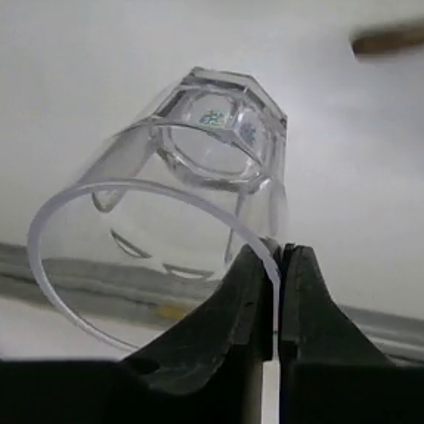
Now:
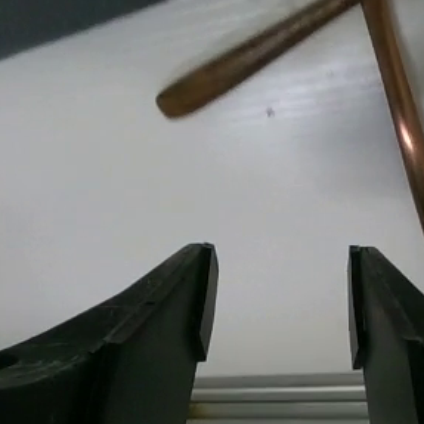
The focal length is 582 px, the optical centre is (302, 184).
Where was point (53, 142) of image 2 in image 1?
[248, 41]
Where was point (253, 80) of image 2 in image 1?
out of view
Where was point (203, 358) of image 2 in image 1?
on the gripper
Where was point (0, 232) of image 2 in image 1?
[149, 101]
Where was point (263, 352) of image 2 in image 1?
hidden
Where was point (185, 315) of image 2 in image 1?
on the gripper
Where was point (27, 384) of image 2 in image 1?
on the gripper
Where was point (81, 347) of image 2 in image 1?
on the gripper
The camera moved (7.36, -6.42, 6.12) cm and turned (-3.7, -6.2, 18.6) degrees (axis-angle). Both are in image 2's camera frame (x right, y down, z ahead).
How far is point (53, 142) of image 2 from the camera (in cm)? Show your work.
In image 1: (248, 41)
Lens distortion: small
With the camera's turn undone = (248, 41) rotated by (3.7, 6.2, -18.6) degrees = (260, 17)
Parallax in x = 260 - 53 = 207 px
Pixels from centre = 260 - 302 = -42 px
Depth = (focal length * move right - pixels from centre * move ahead) / parallax = (582 * 7.36 - (-42) * 6.12) / 207 = (4283.52 - (-257.04)) / 207 = 4540.56 / 207 = 21.9 cm
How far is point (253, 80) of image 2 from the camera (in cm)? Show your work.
In image 1: out of view, so can't triangulate
Depth by eye ~ 18.1 cm
